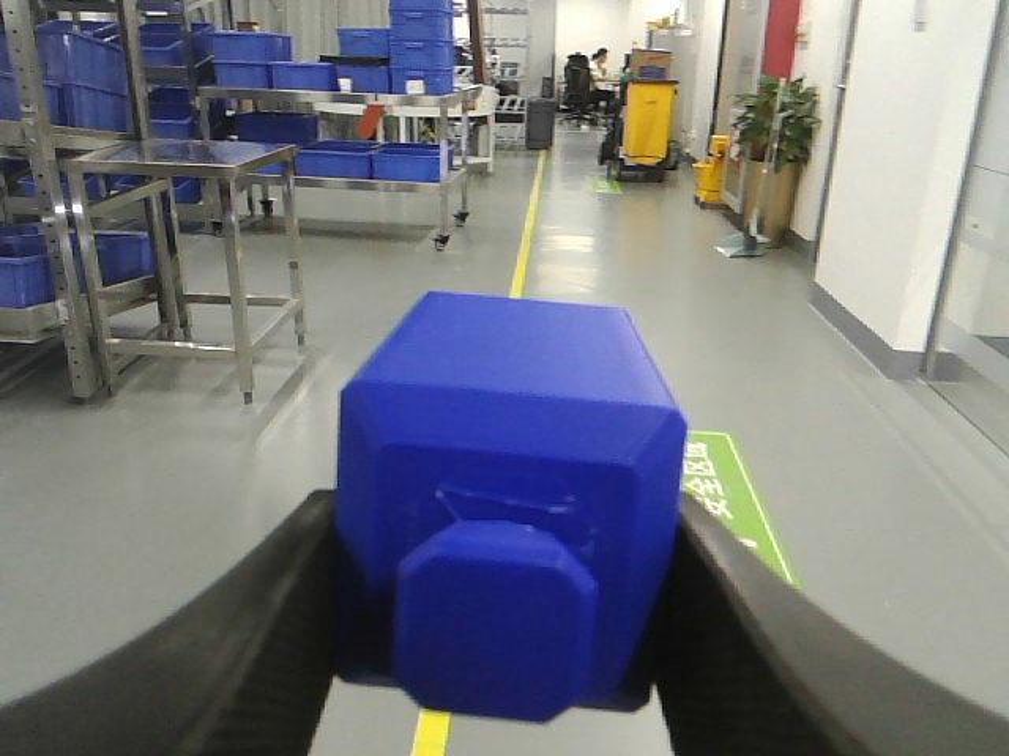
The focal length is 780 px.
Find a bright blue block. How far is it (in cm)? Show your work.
Location: (498, 410)
Edge pixels: (340, 492), (676, 523)
Size in pixels = √((676 - 340)² + (523 - 492)²) = 337 px
Physical size ≈ 4.6 cm
Depth = focal length · physical size / size in pixels = 780 · 4.6 / 337 = 10.6 cm
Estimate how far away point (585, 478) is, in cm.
9.7
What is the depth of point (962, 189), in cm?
274.9
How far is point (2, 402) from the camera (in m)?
2.55
